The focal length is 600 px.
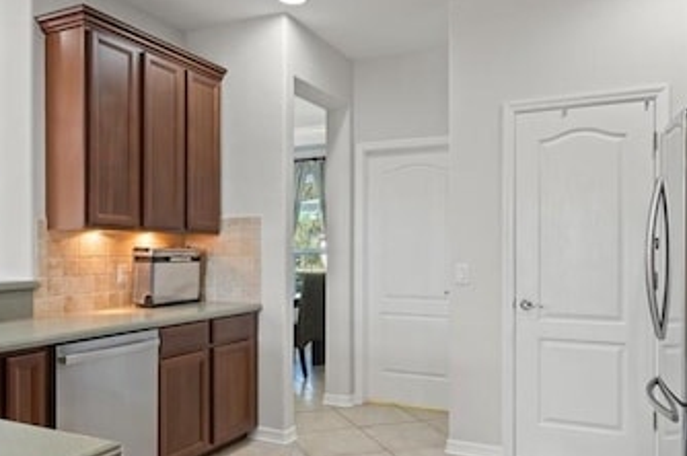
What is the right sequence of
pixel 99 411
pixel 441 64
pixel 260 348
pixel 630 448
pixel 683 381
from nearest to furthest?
pixel 683 381 → pixel 99 411 → pixel 630 448 → pixel 260 348 → pixel 441 64

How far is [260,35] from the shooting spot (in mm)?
4053

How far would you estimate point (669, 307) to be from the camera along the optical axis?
246 cm

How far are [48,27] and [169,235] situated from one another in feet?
4.83

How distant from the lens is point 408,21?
163 inches

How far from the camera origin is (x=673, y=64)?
10.6 feet

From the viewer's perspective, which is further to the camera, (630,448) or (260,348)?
(260,348)

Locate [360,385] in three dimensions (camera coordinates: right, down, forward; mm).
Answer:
(140, 1290, 4909)

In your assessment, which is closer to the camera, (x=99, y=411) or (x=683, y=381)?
(x=683, y=381)

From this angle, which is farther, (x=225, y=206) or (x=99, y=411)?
(x=225, y=206)

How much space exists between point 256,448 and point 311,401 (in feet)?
4.07

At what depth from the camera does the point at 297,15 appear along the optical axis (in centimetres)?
403

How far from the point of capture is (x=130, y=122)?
3413 mm

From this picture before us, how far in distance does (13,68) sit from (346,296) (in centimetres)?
287

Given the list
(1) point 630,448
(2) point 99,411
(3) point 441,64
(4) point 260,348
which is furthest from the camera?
(3) point 441,64

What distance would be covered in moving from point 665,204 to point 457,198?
134cm

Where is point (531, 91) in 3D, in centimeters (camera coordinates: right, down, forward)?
(109, -79, 353)

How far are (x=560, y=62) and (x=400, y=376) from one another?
2674mm

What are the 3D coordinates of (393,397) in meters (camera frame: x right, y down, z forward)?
(0.41, 1.38, 4.88)

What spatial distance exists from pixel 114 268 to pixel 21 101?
110 centimetres

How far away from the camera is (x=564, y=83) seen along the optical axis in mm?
3456

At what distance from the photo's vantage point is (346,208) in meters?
4.96

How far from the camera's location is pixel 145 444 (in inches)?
117
